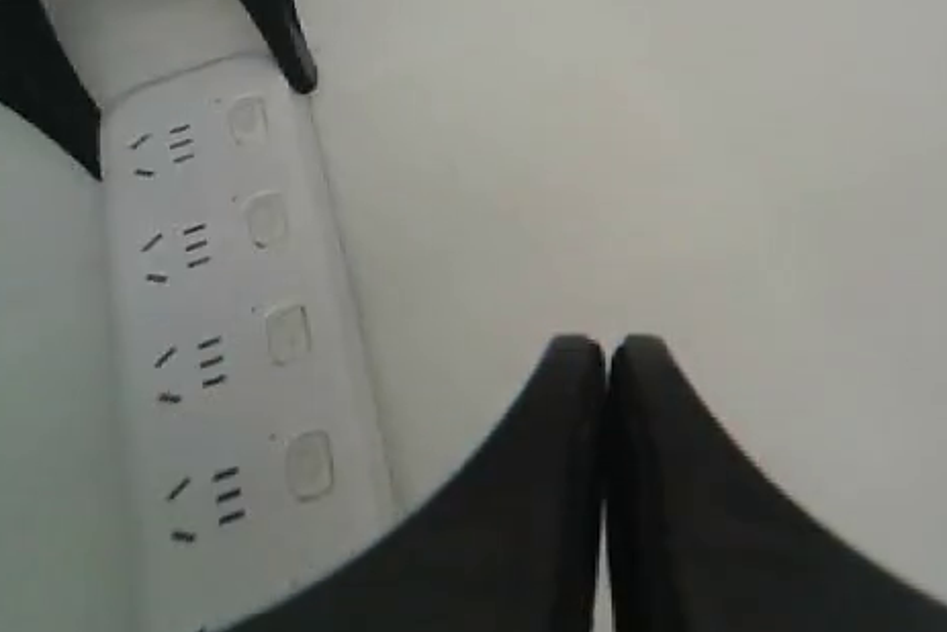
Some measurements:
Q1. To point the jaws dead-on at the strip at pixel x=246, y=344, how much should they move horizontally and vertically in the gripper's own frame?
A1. Left 4.3in / down 3.6in.

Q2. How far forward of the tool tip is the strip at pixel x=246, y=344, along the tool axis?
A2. 7.3in.

